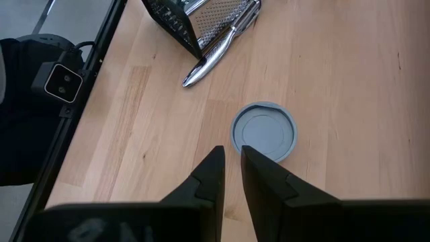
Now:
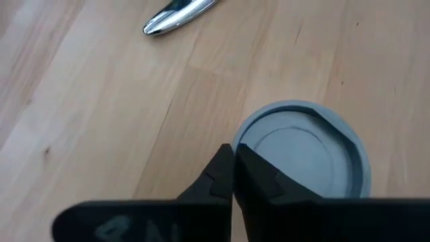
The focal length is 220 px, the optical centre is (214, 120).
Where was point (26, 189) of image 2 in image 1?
[137, 177]
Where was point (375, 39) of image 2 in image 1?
[311, 62]
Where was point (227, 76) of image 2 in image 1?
[230, 100]
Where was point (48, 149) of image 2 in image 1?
[144, 155]
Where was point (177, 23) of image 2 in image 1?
[200, 77]
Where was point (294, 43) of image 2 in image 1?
[264, 75]
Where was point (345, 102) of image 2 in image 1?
[298, 101]
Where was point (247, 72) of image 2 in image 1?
[240, 96]
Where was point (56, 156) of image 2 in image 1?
[149, 158]
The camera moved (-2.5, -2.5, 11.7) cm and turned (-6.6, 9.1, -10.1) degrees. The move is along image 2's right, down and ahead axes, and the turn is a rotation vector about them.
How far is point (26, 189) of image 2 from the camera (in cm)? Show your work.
In image 1: (137, 177)
Lens distortion: small
Without the rotation = (137, 177) rotated by (6.6, -9.1, 10.1) degrees = (90, 136)
Parallax in x = 90 − 26 = 64 px
Pixels from centre = 90 − 214 = -124 px
Depth = (focal length × move right − pixels from centre × move ahead) / parallax = (220 × (-2.5) − (-124) × 11.7) / 64 = (-550 − (-1450.8)) / 64 = 900.8 / 64 = 14.1 cm
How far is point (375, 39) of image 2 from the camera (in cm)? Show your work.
In image 1: (311, 62)
Lens distortion: small
Without the rotation = (311, 62) rotated by (6.6, -9.1, 10.1) degrees = (285, 53)
Parallax in x = 285 − 375 = -90 px
Pixels from centre = 285 − 214 = 71 px
Depth = (focal length × move right − pixels from centre × move ahead) / parallax = (220 × (-2.5) − 71 × 11.7) / (-90) = (-550 − 830.7) / (-90) = -1380.7 / (-90) = 15.3 cm
